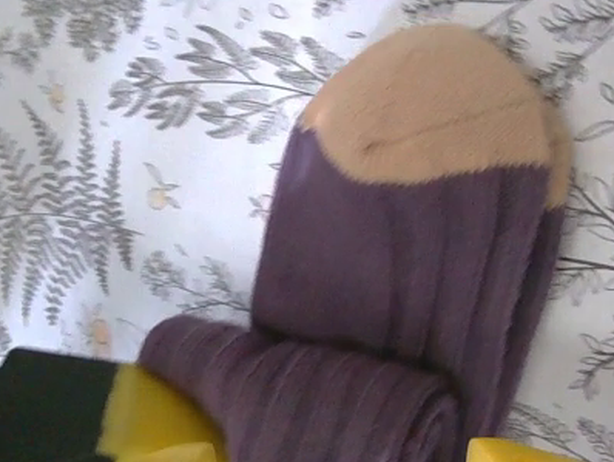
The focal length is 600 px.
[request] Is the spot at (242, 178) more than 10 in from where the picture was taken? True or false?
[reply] false
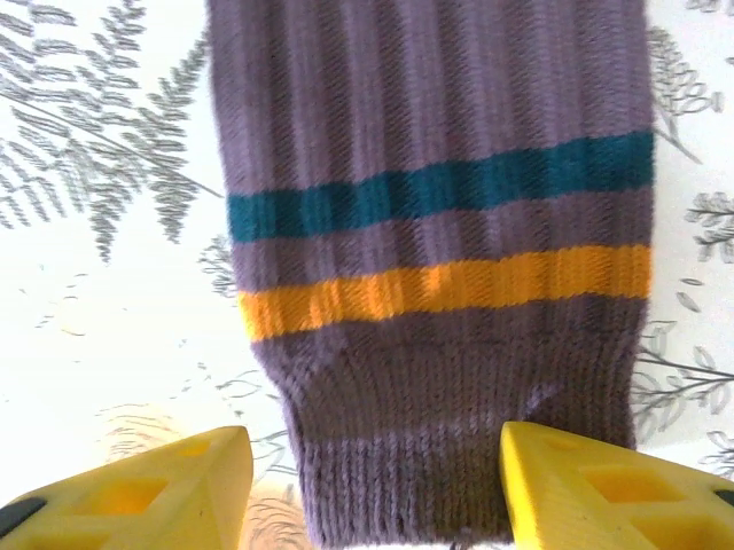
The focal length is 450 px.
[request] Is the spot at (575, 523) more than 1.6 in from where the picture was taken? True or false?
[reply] true
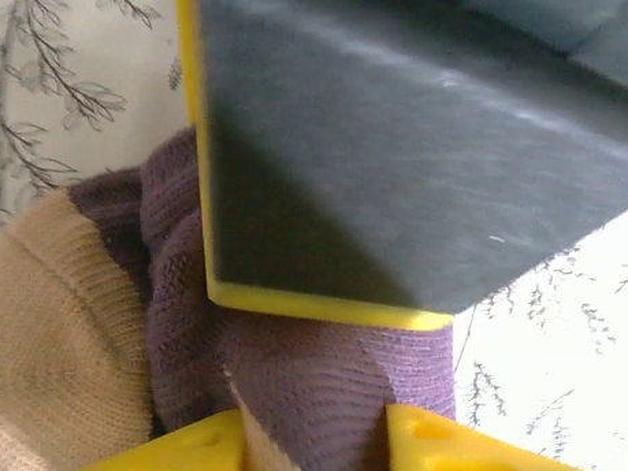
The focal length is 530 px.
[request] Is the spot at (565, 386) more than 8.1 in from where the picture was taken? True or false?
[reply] false
